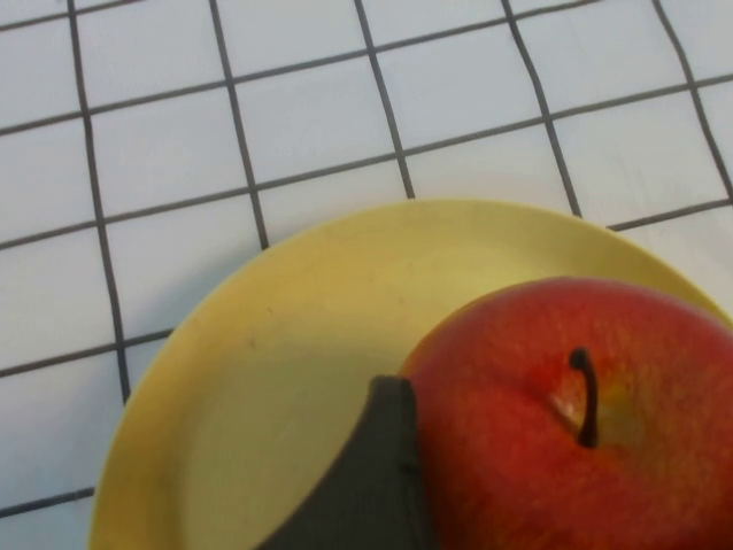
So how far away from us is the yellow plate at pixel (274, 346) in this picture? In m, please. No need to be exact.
0.21

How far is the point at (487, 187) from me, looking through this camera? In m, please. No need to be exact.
0.23

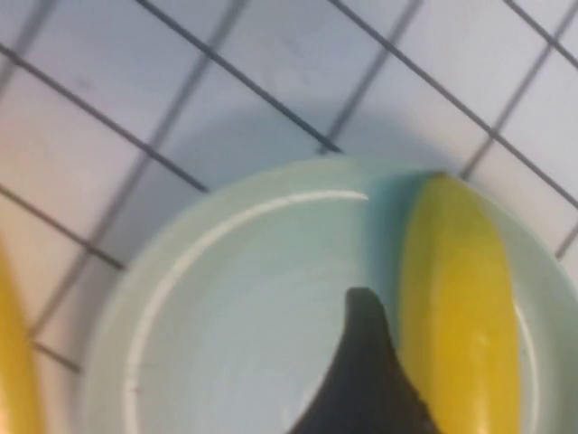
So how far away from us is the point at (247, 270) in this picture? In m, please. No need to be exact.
0.20

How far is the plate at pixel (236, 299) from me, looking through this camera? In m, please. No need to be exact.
0.19

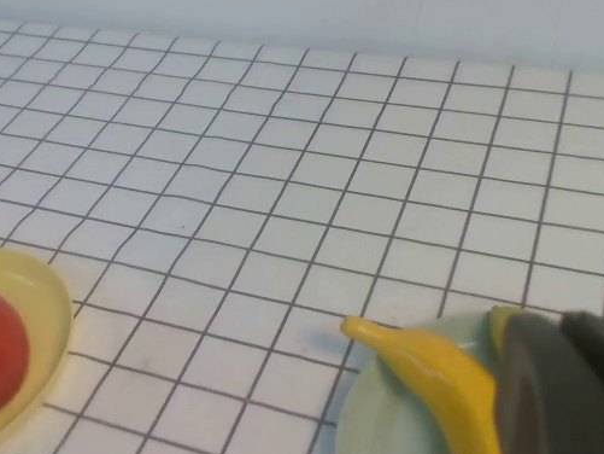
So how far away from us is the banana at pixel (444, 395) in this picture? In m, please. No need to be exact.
0.40

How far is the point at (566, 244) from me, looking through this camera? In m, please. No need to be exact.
0.51

